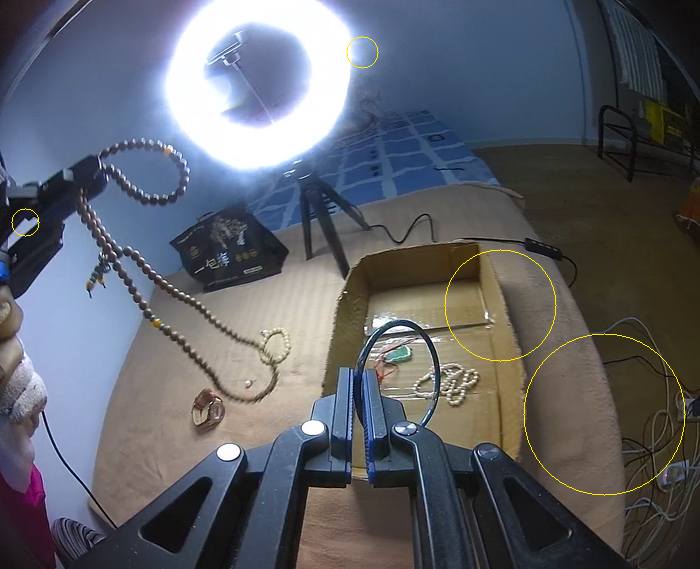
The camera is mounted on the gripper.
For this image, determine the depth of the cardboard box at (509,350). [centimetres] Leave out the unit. 22.0
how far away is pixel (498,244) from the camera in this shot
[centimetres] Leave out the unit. 37.4
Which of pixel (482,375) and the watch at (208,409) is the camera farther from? watch at (208,409)
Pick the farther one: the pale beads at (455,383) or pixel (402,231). pixel (402,231)
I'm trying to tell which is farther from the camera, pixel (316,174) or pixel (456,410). pixel (316,174)
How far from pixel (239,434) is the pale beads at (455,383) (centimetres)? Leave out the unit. 28.3
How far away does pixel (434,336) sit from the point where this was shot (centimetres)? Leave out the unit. 30.8
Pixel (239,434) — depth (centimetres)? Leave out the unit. 31.2
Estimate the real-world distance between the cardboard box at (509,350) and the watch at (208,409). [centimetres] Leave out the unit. 41.8
